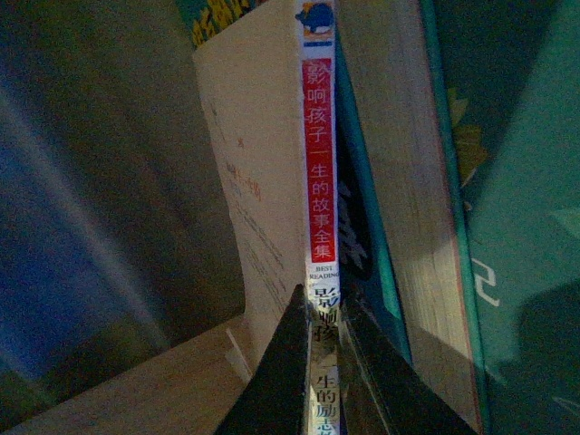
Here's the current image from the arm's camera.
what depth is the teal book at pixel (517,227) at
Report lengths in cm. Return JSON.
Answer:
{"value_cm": 8.8}
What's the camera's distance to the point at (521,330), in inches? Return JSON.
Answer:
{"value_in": 4.0}
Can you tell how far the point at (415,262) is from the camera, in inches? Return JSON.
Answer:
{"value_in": 4.4}
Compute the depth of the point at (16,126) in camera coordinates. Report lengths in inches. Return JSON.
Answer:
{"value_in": 12.8}
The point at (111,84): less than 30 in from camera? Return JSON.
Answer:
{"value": true}
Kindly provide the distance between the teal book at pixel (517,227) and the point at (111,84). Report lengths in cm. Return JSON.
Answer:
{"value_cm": 37.0}
